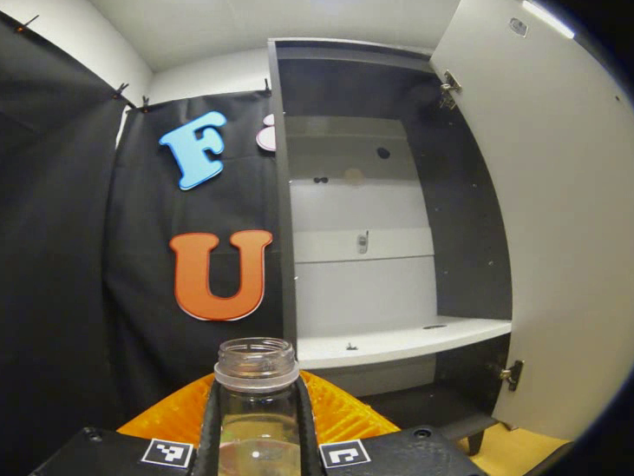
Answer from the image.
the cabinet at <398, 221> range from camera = 61.7 cm
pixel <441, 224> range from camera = 57.2 cm
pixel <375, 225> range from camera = 60.7 cm
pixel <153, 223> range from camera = 75.2 cm
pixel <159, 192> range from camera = 79.5 cm
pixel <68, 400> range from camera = 39.3 cm
